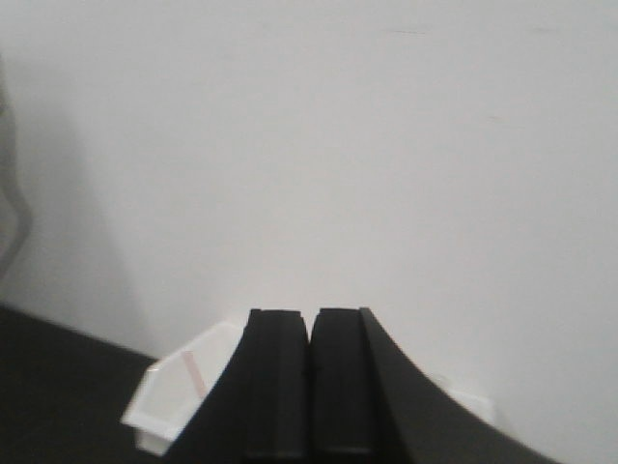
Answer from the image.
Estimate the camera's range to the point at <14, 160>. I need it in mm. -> 1009 millimeters.
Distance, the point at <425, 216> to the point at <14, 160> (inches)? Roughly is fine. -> 34 inches.
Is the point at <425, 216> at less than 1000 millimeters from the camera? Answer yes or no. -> Yes.
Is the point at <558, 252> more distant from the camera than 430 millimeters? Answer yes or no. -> Yes.
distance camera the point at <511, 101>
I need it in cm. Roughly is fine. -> 65 centimeters.
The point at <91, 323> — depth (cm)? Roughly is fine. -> 101 centimeters.
